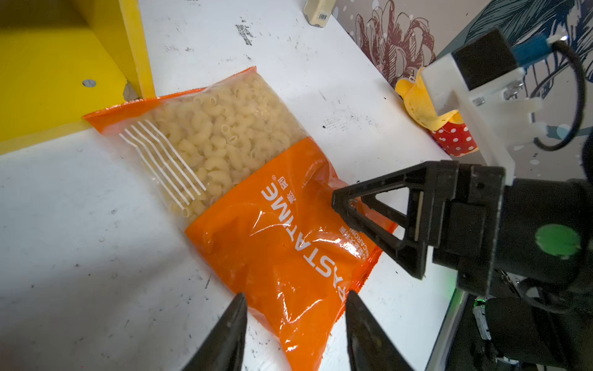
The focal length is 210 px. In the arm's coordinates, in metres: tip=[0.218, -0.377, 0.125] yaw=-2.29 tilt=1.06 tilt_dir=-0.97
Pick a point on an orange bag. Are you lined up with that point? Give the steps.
Orange bag: pixel (283, 250)
Spot straight below the gripper: (252, 305)
Offset right in the picture ≈ 0.021 m
Offset up in the picture ≈ 0.038 m
Picture right, in the arm's axes = (cos(yaw), sin(yaw)) = (cos(-2.29), sin(-2.29)) = (-0.659, -0.752)
Picture up, in the arm's axes = (-sin(yaw), cos(yaw)) = (0.752, -0.659)
Move = offset right × picture right + offset up × picture up = 0.021 × (-0.659, -0.752) + 0.038 × (0.752, -0.659) = (0.015, -0.041) m
New position = tip + move = (0.218, -0.377) + (0.015, -0.041) = (0.233, -0.418) m
Distance to move = √(0.015² + (-0.041)²) = 0.044 m
Lined up (within 0.02 m)? 0.044 ≥ 0.02, so no
